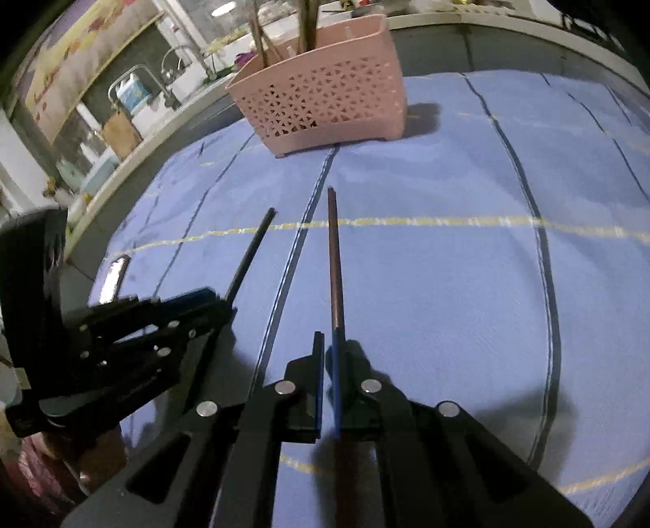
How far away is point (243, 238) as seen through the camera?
20.3 cm

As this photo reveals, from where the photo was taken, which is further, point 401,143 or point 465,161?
point 401,143

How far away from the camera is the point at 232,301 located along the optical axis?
17.4 centimetres

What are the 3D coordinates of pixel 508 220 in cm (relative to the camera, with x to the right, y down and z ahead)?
(11.0, -3.5, 11.9)

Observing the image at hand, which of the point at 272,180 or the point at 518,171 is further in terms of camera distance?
the point at 272,180

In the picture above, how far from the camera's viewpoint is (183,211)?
11.07 inches

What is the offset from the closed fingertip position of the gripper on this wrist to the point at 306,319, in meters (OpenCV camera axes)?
(-0.013, -0.012, 0.017)

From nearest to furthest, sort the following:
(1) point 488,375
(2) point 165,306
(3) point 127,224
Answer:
(1) point 488,375 < (2) point 165,306 < (3) point 127,224

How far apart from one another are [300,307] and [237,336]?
5.1 centimetres

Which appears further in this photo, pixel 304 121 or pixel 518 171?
pixel 304 121

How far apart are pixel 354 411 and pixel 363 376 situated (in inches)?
0.65

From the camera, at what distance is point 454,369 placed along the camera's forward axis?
3.99 inches

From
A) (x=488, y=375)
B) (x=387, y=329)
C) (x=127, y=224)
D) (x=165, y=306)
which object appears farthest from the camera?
(x=127, y=224)

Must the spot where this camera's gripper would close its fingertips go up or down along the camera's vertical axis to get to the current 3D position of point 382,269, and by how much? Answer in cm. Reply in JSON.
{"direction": "up", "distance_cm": 4.2}

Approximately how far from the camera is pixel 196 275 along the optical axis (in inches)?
8.11

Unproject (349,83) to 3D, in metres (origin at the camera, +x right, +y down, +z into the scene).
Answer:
(0.019, -0.158, 0.156)

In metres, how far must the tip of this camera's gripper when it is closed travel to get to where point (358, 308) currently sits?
0.027

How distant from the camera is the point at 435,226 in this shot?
140mm

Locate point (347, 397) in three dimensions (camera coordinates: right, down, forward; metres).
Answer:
(0.007, 0.041, 0.078)

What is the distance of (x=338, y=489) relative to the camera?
94 mm

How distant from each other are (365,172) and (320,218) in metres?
0.056

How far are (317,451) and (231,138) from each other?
0.448m

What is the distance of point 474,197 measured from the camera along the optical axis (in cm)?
13.6

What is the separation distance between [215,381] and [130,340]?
0.067 metres

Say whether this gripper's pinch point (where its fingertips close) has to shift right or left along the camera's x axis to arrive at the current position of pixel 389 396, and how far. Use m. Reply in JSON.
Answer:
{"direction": "right", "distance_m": 0.019}

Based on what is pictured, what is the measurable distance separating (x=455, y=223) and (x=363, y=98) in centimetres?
13.0

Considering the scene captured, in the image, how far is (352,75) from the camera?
15.0 cm
